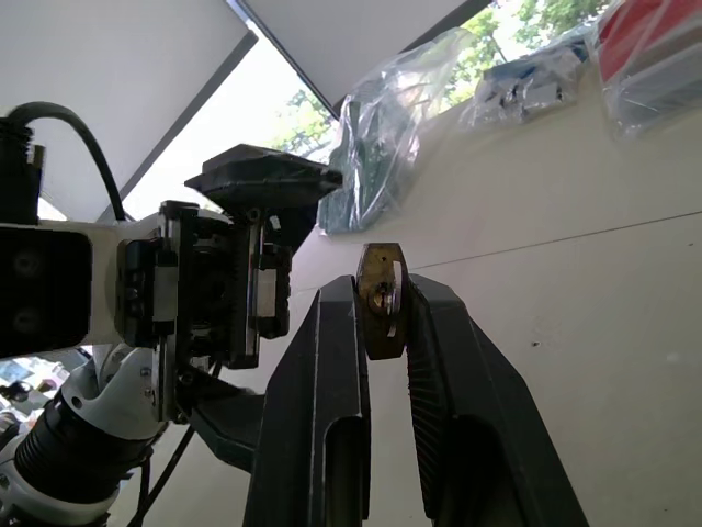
Q1. Could you estimate how far the spot at (372,165) is from the camera, in cm?
A1. 57.8

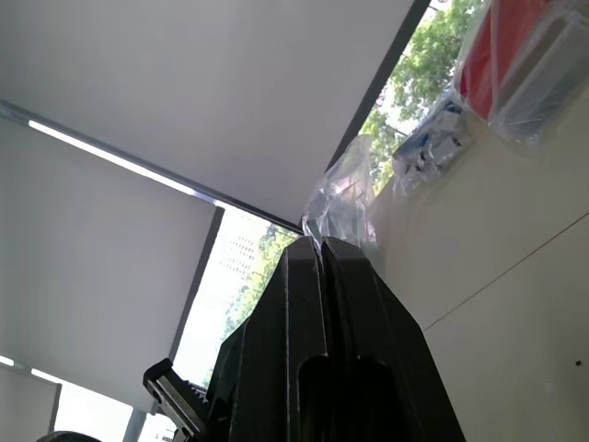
Q2. Could you estimate how far the spot at (469,150) is from the camera, in cm?
A2. 44.3

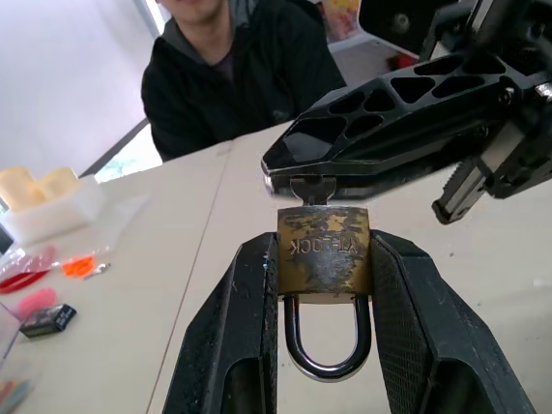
Q3. Could you estimate how far the spot at (172,93) is from the camera, in cm?
A3. 87.6

